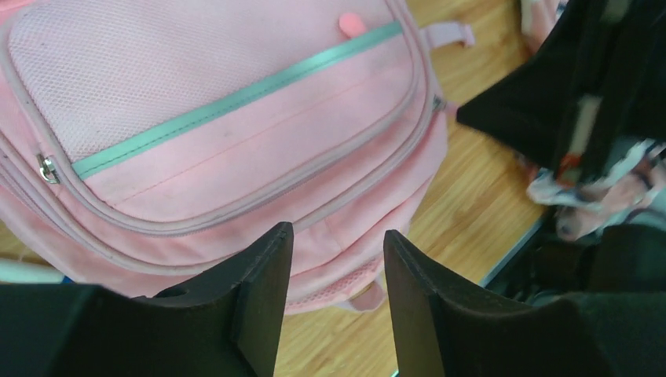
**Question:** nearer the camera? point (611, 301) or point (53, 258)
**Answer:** point (611, 301)

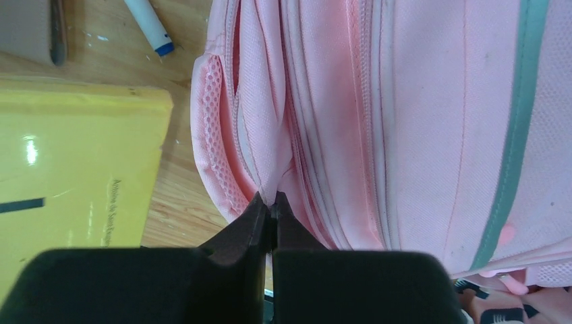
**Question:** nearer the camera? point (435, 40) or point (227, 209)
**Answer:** point (435, 40)

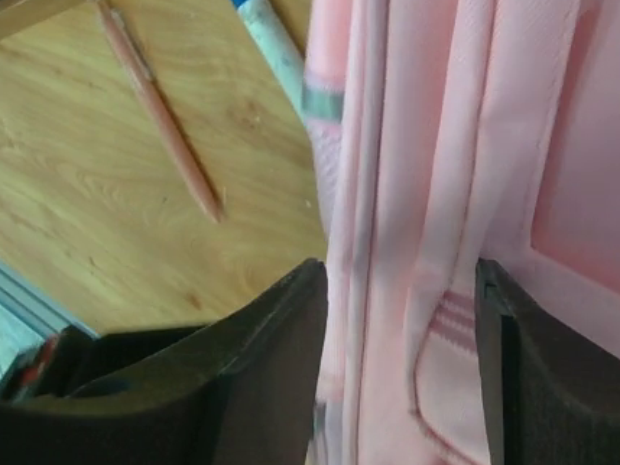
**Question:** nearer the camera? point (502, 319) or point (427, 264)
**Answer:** point (502, 319)

